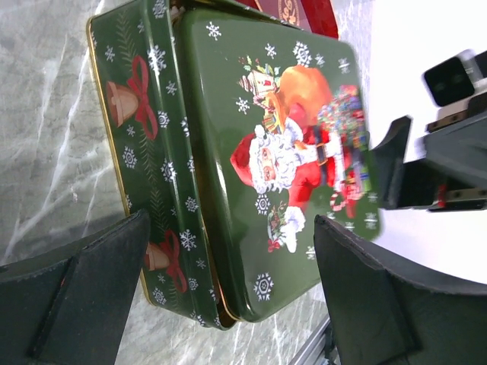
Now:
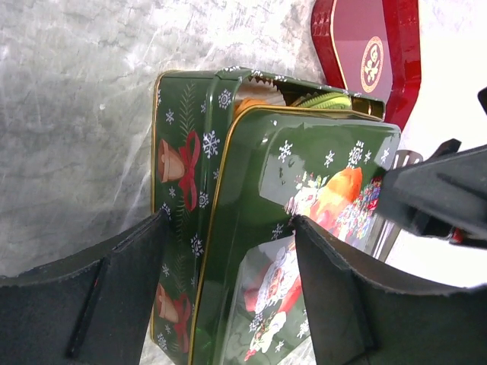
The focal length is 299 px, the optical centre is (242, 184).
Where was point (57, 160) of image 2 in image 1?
out of view
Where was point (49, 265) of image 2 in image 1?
on the gripper
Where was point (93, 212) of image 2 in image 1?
[15, 149]
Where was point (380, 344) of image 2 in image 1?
on the gripper
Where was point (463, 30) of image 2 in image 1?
out of view
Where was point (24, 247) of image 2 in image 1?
out of view
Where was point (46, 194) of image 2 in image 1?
out of view
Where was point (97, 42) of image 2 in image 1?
out of view
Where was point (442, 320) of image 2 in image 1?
on the gripper
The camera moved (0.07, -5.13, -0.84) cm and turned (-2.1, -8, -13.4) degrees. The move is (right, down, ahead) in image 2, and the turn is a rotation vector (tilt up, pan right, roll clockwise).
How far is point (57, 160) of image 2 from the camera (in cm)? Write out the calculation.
Match in image 1: out of view, so can't triangulate
Depth ≈ 12.3 cm
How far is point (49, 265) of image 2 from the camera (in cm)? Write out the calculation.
Match in image 1: it moves with the camera, so can't triangulate
Depth ≈ 8.2 cm
